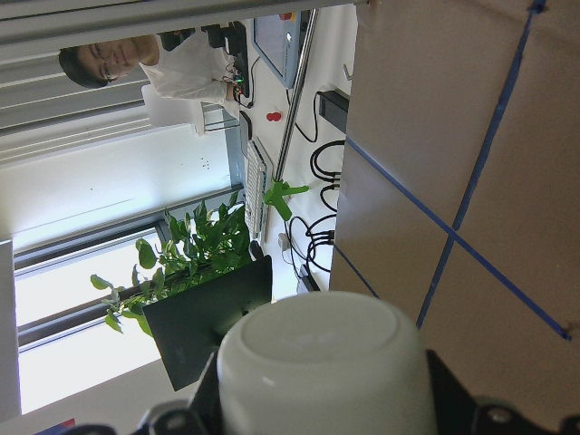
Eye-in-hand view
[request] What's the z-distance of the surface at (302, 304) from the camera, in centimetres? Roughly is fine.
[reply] Depth: 13 centimetres.
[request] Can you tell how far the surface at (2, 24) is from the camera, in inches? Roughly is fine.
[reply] About 14 inches.
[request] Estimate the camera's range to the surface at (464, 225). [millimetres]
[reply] Approximately 487 millimetres.
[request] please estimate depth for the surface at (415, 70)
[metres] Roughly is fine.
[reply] Depth: 0.48 metres.
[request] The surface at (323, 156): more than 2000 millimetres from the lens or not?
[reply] no
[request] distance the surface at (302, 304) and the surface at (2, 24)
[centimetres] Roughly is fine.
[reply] About 37 centimetres.
